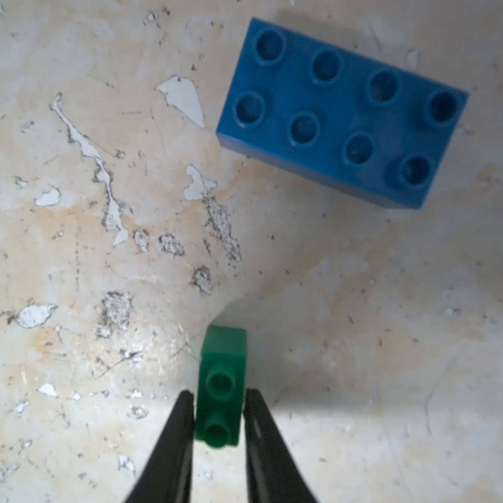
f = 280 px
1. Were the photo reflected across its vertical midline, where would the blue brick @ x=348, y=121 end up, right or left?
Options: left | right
left
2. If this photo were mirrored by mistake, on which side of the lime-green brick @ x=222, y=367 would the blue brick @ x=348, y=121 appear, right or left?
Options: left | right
left
